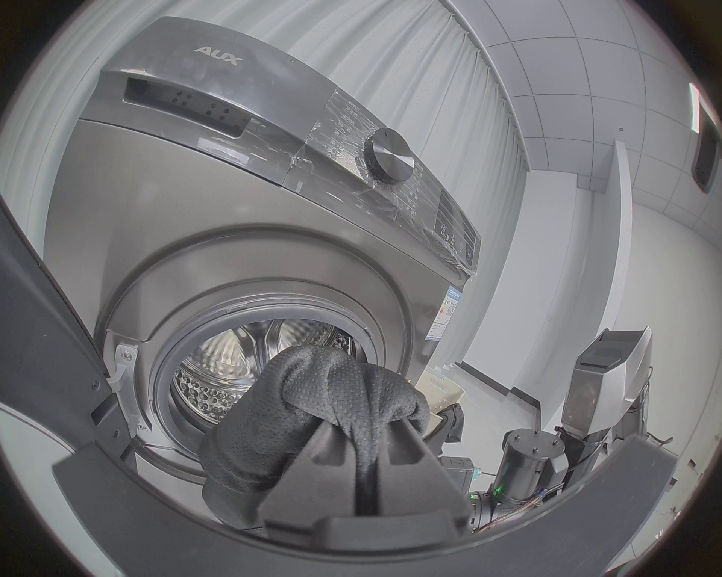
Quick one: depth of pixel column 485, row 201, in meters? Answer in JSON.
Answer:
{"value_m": 1.394}
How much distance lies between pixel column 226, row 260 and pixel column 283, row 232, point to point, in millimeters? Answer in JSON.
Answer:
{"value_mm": 57}
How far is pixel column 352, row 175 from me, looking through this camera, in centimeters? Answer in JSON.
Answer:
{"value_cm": 17.0}
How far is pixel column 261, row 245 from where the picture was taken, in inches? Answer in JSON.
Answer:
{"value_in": 6.5}
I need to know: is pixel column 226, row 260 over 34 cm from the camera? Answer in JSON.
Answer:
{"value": false}
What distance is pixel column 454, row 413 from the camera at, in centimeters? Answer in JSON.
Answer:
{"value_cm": 62.2}
